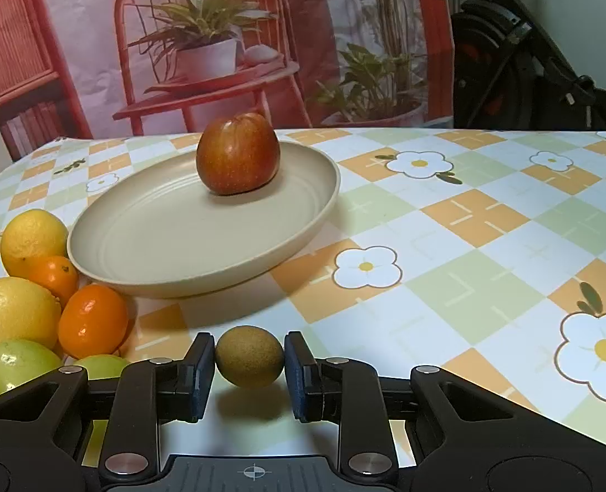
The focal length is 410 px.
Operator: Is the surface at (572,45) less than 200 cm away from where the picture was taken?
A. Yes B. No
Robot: A. Yes
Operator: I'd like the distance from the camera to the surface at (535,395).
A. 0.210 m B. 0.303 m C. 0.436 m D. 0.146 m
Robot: D. 0.146 m
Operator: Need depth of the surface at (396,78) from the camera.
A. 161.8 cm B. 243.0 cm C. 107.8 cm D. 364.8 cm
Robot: C. 107.8 cm
